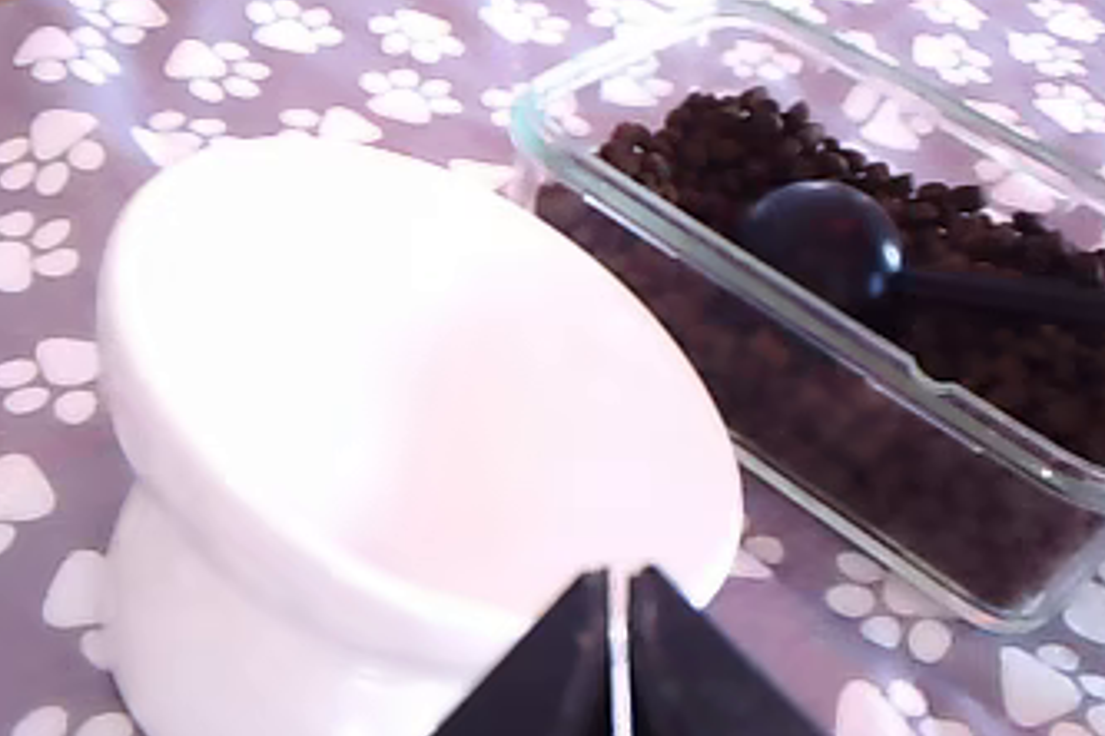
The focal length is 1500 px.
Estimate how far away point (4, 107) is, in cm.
43.4
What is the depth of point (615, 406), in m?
0.318
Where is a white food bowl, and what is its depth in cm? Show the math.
Position in the image: (399, 419)
Edges: (109, 576), (614, 283)
Apparent size = sqrt((614 - 109)^2 + (576 - 283)^2) = 584 px
Actual size ≈ 12.3 cm
Distance = focal length * actual size / apparent size = 1500 * 12.3 / 584 = 31.6 cm
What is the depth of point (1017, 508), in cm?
32.6
